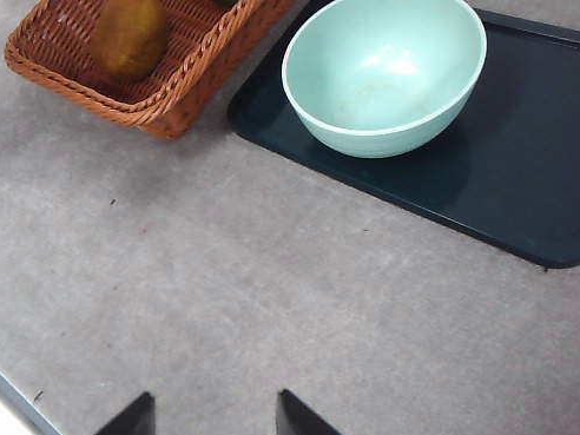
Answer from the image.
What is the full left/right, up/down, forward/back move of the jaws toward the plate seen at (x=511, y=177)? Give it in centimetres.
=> 18.3 to the right / 1.3 up / 22.6 forward
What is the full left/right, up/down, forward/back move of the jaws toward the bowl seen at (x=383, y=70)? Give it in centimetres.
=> 12.4 to the right / 7.5 up / 31.4 forward
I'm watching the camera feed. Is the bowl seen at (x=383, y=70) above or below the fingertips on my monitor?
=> above
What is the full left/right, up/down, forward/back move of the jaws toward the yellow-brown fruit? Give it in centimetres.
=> 6.7 to the left / 10.0 up / 37.2 forward
